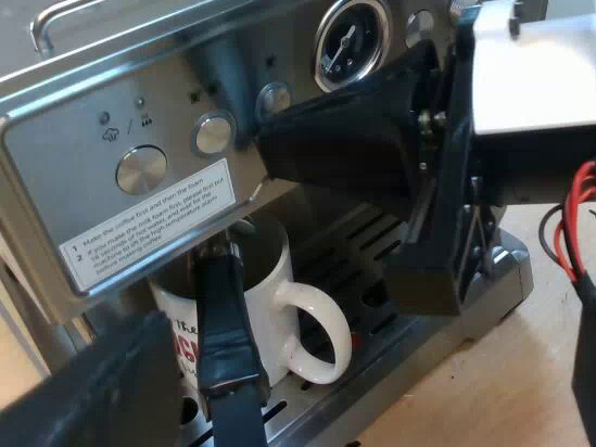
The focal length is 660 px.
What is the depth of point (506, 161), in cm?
20.6
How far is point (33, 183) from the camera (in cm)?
20.7
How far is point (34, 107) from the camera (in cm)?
19.5
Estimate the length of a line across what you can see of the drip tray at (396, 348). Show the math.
True span ≈ 13.1 cm
Opposite edges: (310, 239), (421, 376)
Apparent span = √((421 - 310)² + (376 - 239)²) = 176 px
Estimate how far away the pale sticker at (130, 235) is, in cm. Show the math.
True span ≈ 6.8 cm
Opposite edges: (69, 270), (231, 180)
Apparent span = √((231 - 69)² + (270 - 180)²) = 185 px
Depth = focal length × true span / apparent span = 660 × 6.8 / 185 = 24.3 cm
